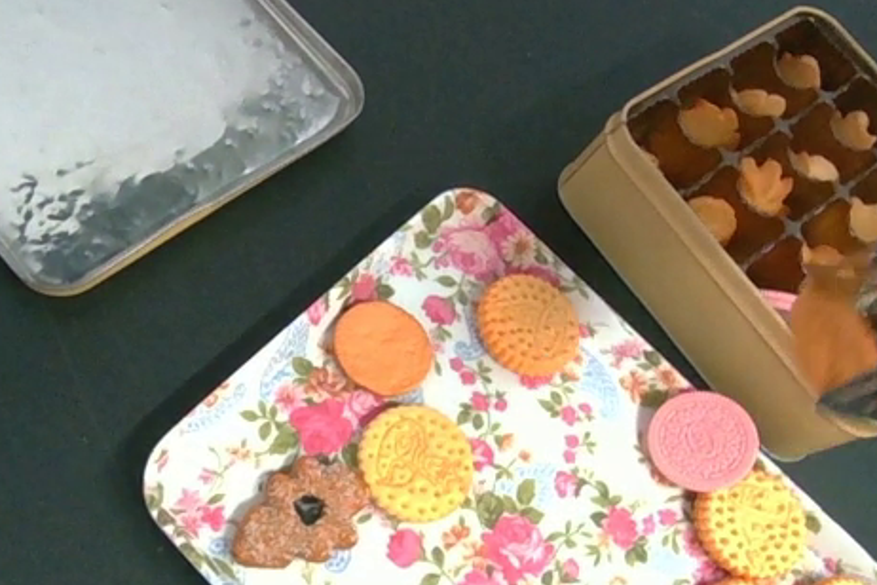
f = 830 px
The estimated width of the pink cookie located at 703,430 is 5.1cm.
